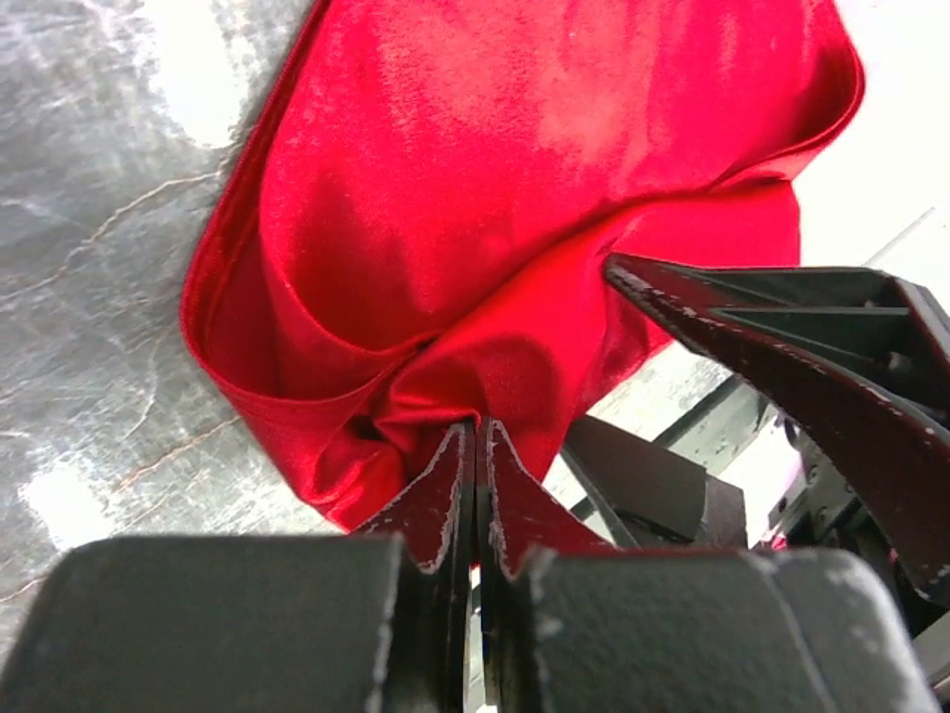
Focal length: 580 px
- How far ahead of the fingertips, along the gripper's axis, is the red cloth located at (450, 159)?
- 3.7cm
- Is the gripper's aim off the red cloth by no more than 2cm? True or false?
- False
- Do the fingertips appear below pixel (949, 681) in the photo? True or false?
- False
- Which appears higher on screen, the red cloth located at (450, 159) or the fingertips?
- The red cloth located at (450, 159)
